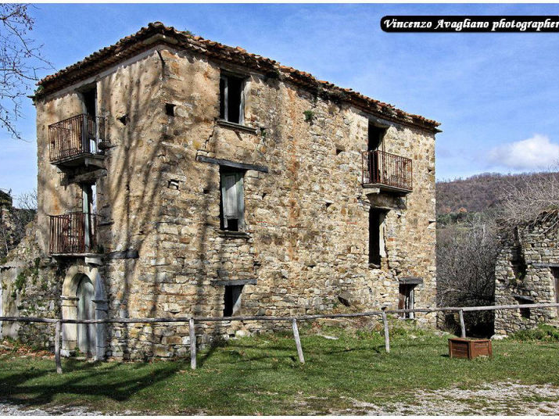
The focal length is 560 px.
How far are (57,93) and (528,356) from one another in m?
14.4

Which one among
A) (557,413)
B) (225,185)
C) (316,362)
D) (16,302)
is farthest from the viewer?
(16,302)

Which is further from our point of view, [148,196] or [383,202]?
[383,202]

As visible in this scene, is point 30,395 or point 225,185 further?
point 225,185

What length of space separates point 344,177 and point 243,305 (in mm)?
5366

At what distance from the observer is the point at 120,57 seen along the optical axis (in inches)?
549

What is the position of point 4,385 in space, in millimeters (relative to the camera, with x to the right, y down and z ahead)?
(-4789, 3068, 9676)

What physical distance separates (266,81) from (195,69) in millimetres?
2278

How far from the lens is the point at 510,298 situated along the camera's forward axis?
19.5 metres

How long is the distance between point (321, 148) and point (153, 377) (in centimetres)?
882

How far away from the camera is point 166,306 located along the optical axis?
1287 cm

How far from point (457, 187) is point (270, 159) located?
6126cm

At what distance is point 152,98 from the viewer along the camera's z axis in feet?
43.5

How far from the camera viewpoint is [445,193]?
68.2 metres

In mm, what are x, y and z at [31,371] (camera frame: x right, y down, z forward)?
(-4879, 3194, 10955)

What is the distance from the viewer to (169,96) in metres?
13.2

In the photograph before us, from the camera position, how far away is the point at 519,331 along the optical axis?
18.3 meters

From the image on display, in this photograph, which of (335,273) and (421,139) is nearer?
(335,273)

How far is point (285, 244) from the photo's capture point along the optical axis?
607 inches

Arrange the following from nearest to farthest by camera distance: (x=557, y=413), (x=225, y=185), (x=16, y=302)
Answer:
(x=557, y=413) → (x=225, y=185) → (x=16, y=302)

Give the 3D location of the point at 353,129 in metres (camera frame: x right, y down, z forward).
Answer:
(2.34, -2.52, 17.70)

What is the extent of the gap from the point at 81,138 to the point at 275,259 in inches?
239

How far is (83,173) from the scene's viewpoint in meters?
15.2
